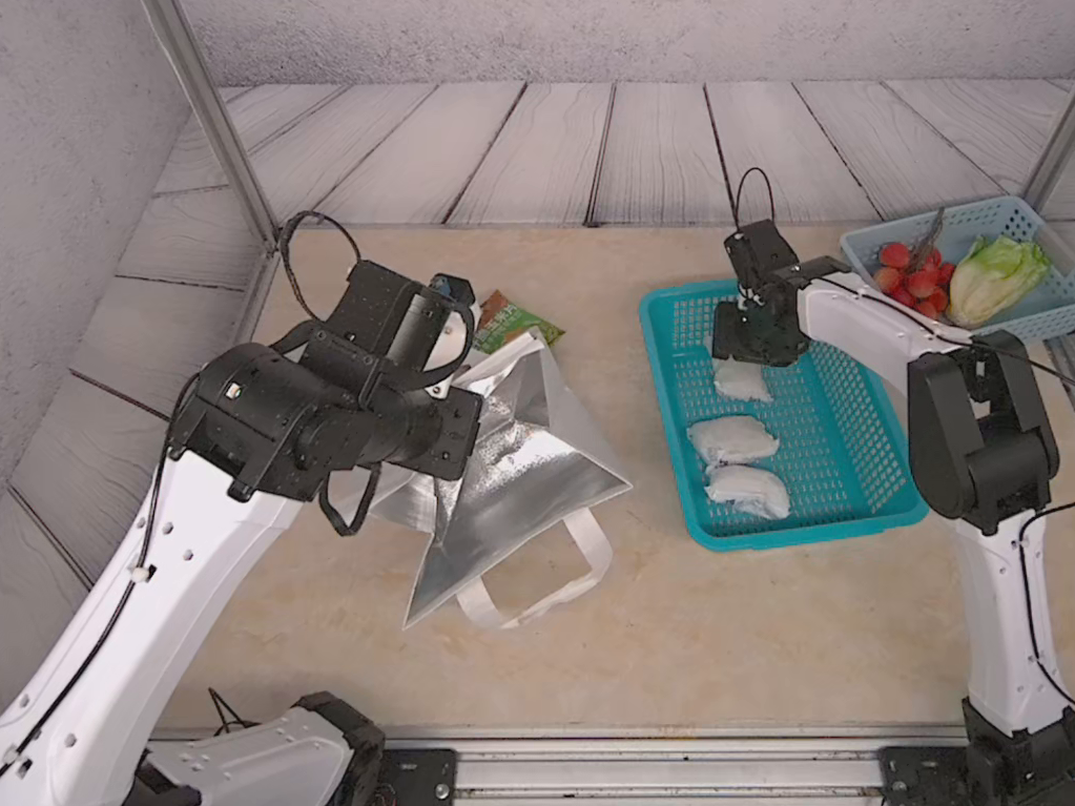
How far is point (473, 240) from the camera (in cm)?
124.1
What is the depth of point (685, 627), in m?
0.852
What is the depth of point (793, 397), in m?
1.041
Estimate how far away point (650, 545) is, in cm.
91.1
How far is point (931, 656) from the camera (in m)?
0.836
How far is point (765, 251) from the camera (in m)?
0.858
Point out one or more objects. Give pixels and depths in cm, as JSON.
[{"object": "green lettuce head", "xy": [995, 273], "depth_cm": 108.6}]
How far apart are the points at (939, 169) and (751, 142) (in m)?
0.298
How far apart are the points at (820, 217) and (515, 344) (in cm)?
77.0
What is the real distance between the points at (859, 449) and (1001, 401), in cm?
32.9
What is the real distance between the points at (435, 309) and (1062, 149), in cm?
100.6
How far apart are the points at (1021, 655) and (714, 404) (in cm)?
47.1
